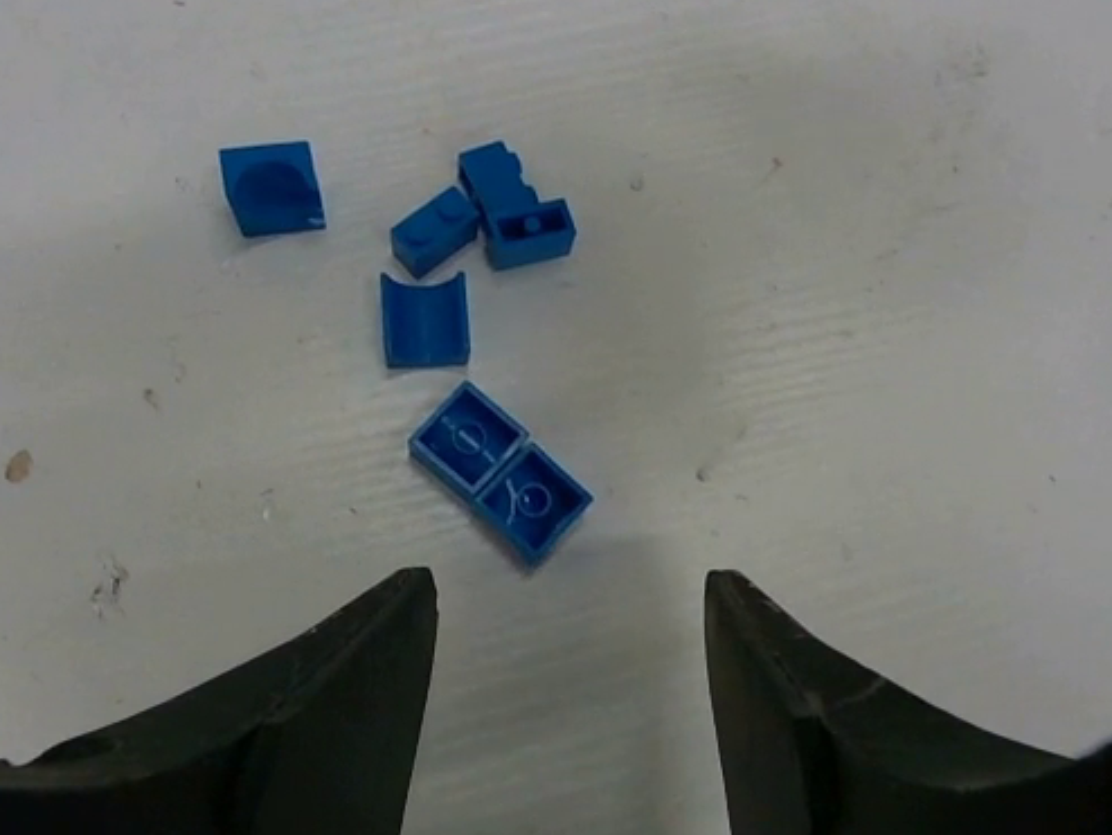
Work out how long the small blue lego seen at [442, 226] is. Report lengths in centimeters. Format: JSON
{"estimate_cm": 1.7}
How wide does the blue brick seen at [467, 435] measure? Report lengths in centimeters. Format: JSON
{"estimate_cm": 1.6}
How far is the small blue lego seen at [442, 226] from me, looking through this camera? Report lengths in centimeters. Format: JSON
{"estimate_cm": 16.7}
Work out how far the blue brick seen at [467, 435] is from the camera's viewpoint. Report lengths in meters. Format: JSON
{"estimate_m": 0.163}
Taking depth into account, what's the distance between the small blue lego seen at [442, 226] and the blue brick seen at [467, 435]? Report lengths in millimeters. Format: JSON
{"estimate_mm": 41}
